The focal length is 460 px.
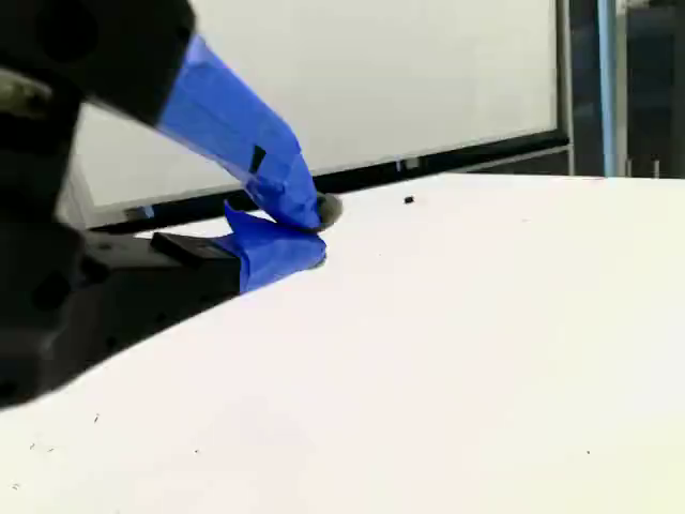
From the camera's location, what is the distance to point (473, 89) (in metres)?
1.030

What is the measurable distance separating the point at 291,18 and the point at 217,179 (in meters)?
0.361

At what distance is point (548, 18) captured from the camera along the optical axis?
105.1 cm

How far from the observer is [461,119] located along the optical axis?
1.036m

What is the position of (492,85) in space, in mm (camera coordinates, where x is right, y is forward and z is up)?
(283, 1044, 402)

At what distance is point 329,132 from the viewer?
947mm

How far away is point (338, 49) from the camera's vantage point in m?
0.922

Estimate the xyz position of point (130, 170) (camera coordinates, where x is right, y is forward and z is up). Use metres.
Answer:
(-0.424, 0.840, 0.152)

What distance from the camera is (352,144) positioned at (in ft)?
3.171

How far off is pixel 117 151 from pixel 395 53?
575 mm

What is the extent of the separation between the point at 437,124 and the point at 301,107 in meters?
0.302

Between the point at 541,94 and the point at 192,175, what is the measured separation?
2.638 feet

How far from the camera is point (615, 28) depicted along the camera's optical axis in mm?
1743

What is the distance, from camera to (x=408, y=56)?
96.8 cm

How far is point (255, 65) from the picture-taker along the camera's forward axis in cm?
88.1

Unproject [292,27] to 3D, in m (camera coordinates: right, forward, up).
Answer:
(-0.140, 0.887, 0.460)

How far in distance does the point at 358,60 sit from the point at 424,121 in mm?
195

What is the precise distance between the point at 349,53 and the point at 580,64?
1.224 meters
